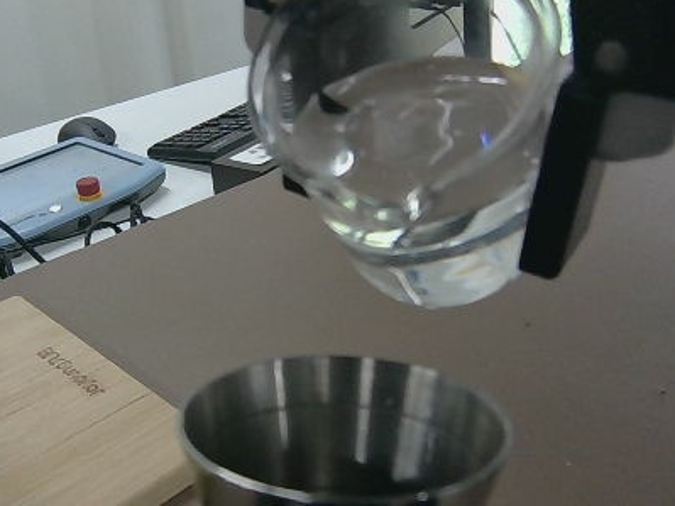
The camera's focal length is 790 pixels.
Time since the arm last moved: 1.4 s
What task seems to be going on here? Pouring liquid into a metal cup.
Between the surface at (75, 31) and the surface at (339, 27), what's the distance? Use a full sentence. A straight line from the surface at (75, 31) to the surface at (339, 27) would be 274.4 cm long.
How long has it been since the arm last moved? It has been 1.4 seconds since the arm last moved.
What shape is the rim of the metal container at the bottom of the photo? The rim of the metal container is round.
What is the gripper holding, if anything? The gripper is holding a clear glass with some clear liquid in it.
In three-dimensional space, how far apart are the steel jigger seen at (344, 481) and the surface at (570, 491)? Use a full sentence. The straight-line distance between the steel jigger seen at (344, 481) and the surface at (570, 491) is 29.9 cm.
